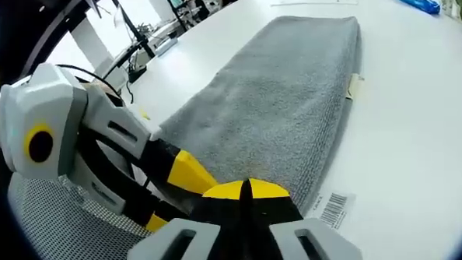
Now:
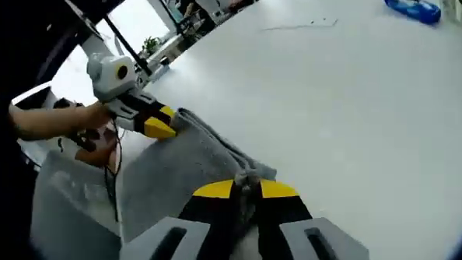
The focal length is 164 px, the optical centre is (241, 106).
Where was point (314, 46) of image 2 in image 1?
[348, 16]
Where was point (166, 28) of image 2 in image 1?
[158, 16]
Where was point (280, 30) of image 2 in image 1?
[307, 5]
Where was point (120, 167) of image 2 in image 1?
hidden
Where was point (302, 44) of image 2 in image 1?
[336, 15]
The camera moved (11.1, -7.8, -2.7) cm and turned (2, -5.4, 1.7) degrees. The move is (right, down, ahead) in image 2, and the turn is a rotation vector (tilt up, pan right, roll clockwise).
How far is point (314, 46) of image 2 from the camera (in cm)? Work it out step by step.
In image 1: (348, 16)
Lens distortion: too large to triangulate
Depth by eye: about 26.4 cm
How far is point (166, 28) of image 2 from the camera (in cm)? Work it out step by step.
In image 1: (158, 16)
Lens distortion: too large to triangulate
Depth by eye: about 389.8 cm
